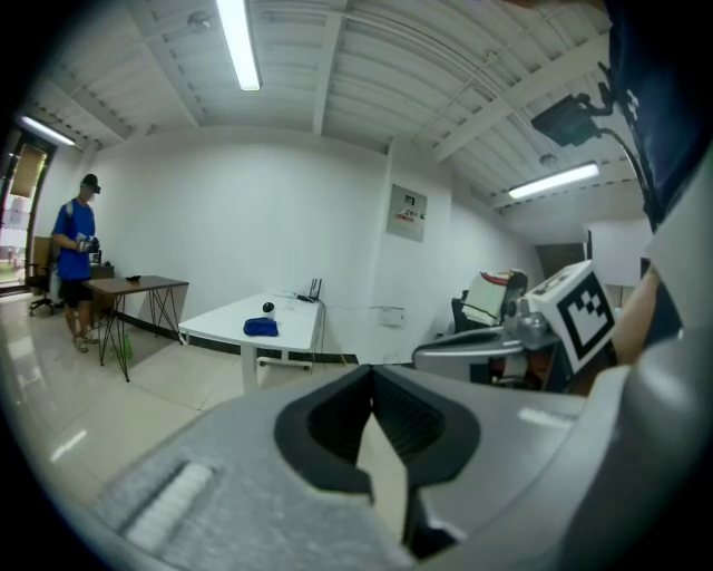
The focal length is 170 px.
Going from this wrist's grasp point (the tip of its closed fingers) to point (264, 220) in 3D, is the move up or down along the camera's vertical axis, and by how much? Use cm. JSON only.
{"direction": "up", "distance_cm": 70.0}

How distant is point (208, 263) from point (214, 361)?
0.989m

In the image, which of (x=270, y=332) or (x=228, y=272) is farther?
(x=228, y=272)

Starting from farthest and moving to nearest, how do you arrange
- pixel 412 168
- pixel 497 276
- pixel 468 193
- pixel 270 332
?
pixel 468 193
pixel 412 168
pixel 497 276
pixel 270 332

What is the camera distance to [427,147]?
67.68 inches

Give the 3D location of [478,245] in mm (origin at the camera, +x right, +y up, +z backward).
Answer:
(1823, 600, -2319)

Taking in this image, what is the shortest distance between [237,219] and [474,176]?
3175 mm

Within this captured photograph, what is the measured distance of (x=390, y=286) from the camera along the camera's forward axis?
1702mm

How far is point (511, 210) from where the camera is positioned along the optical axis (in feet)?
7.853

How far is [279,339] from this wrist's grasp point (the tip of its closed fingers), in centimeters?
64.3

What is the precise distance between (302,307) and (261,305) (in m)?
0.304

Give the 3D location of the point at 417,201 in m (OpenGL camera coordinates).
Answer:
(0.605, 0.925, -1.721)

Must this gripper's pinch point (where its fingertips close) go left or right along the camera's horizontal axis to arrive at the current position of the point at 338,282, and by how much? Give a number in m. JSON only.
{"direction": "left", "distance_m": 0.272}

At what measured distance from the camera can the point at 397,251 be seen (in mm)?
1693

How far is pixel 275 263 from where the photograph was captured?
1579mm

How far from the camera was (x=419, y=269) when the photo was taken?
178.1cm

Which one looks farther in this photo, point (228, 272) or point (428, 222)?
point (428, 222)

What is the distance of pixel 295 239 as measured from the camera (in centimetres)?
161.1

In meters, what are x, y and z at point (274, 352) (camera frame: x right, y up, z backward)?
(-0.935, -0.732, -1.580)

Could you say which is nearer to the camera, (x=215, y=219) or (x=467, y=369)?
(x=467, y=369)

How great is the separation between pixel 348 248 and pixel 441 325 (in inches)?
62.71

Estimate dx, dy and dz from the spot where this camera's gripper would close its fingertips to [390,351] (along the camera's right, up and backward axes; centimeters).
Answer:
(29.5, -70.1, -165.8)

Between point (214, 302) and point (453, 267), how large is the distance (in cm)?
295.4

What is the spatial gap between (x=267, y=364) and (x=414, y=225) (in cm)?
213.7

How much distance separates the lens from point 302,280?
1.668 m

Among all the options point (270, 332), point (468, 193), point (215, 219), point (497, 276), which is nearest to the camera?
point (270, 332)

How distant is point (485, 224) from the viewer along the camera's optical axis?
2.360 meters
